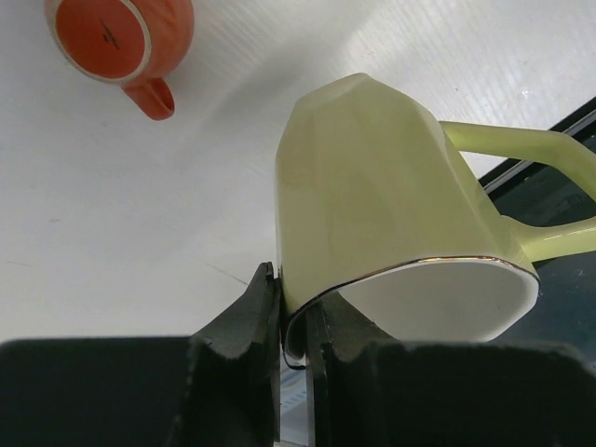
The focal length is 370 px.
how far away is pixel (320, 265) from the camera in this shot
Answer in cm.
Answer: 10.4 cm
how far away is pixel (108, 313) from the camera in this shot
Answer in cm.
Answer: 33.4 cm
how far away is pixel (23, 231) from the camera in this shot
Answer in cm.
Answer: 26.4 cm
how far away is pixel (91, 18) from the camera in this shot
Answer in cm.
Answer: 14.3 cm
